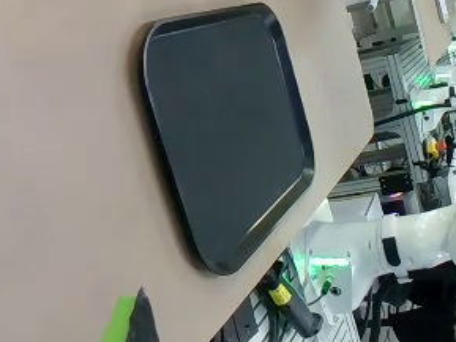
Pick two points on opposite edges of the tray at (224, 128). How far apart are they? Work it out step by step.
True size ≈ 26.3 cm
Edge pixels: (198, 15), (261, 244)
Apparent size = √((261 - 198)² + (244 - 15)²) = 238 px
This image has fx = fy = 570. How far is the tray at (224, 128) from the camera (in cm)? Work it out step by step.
Distance from the camera = focal length × true size / apparent size = 570 × 26.3 / 238 = 63.0 cm
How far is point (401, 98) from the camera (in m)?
2.45
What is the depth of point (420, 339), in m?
2.76
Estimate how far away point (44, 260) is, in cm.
36.0
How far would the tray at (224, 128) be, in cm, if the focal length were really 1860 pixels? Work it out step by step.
Distance from the camera = focal length × true size / apparent size = 1860 × 26.3 / 238 = 205.5 cm
